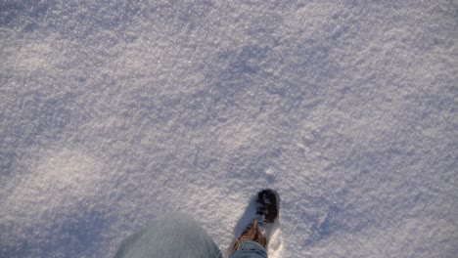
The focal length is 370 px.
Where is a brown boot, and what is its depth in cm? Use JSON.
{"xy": [251, 236], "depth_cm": 141.2}
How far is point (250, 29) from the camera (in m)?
1.405
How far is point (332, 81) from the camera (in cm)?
141.3
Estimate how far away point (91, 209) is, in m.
1.434
